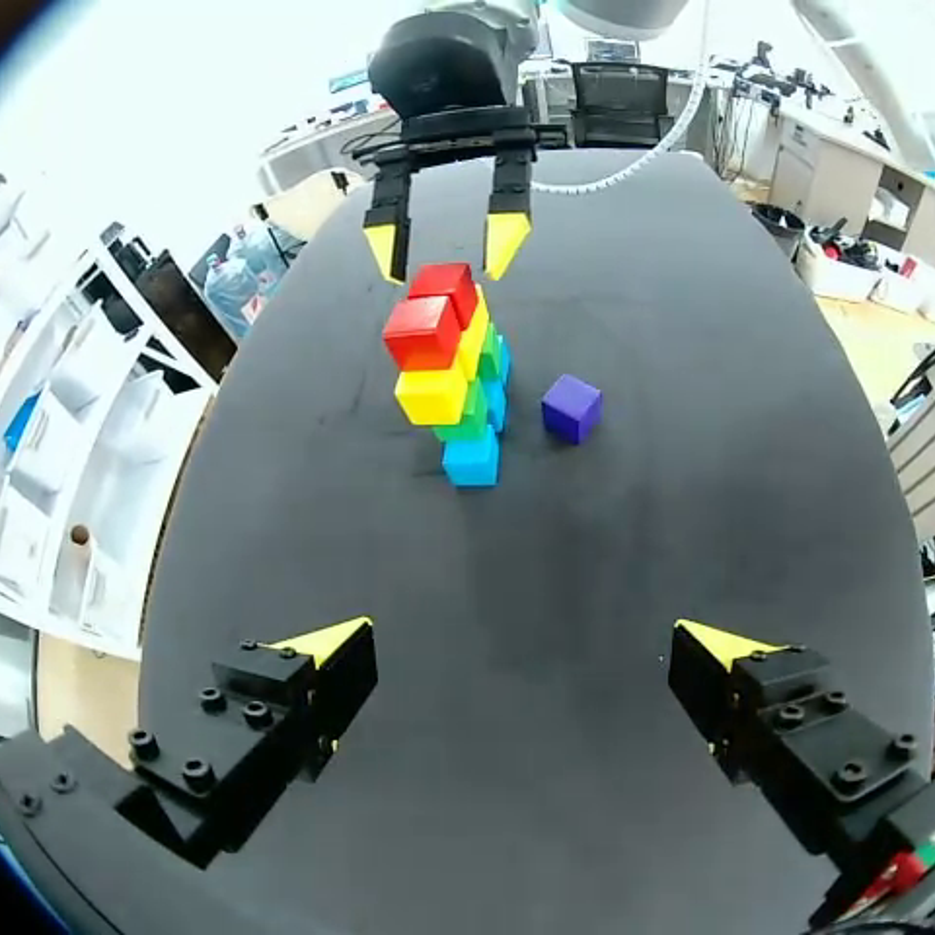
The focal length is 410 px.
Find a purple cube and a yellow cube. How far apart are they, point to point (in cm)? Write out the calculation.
Purple cube: pixel (569, 404), depth ≈ 26.7 cm
Yellow cube: pixel (431, 398), depth ≈ 21.2 cm
Offset in the image plane ≈ 8.0 cm
Depth offset = 26.7 − 21.2 = 5.5 cm
Distance = √(offset in the image plane² + depth offset²) = √(8.0² + 5.5²) = 9.7 cm
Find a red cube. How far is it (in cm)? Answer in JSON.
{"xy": [421, 330], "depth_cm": 19.2}
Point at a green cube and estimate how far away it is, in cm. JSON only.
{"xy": [470, 427], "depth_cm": 24.7}
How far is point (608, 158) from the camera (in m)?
0.55
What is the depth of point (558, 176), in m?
0.52
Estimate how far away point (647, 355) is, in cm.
31.9
